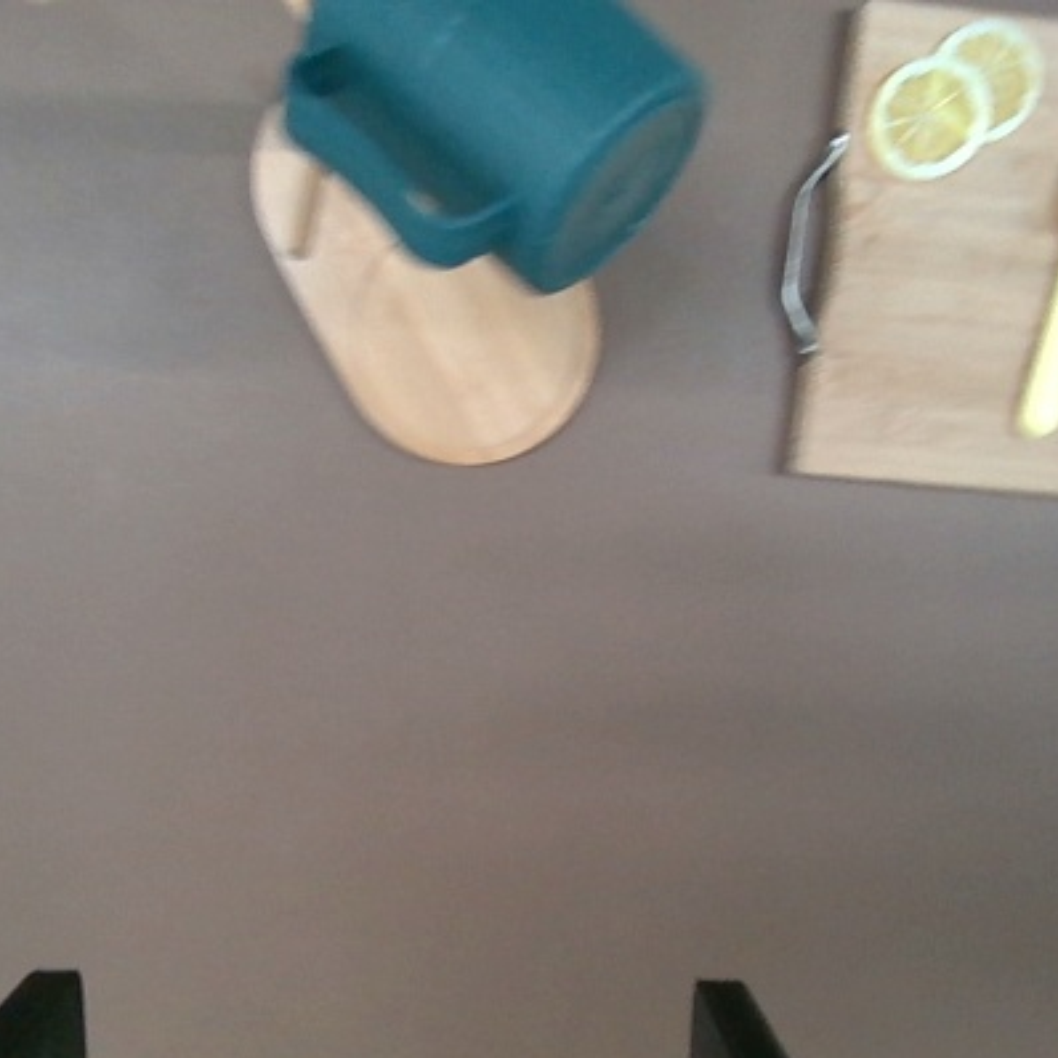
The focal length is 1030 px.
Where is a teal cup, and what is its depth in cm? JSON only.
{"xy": [519, 131], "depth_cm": 28.0}
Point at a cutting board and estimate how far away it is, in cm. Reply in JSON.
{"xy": [939, 267], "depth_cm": 54.6}
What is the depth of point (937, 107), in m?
0.524
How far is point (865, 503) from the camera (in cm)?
58.7
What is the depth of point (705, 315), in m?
0.558
